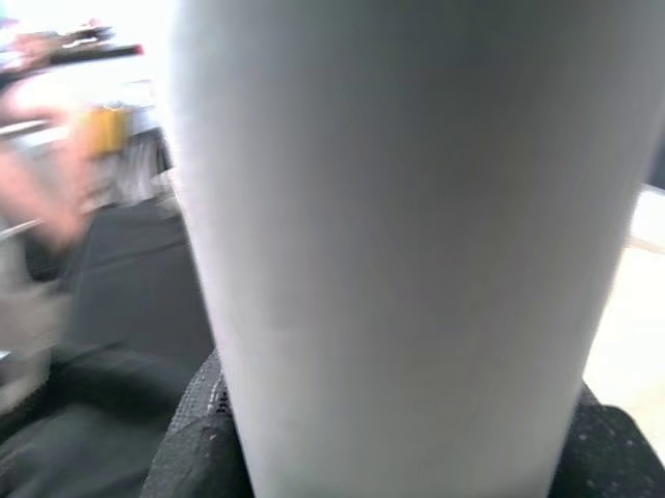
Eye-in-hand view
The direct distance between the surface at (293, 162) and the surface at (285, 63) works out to 0.9 centimeters.
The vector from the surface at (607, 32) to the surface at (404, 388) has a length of 4.3 centimeters.
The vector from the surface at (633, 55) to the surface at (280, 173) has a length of 3.5 centimeters.
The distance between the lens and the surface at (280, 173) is 4.4 centimeters.
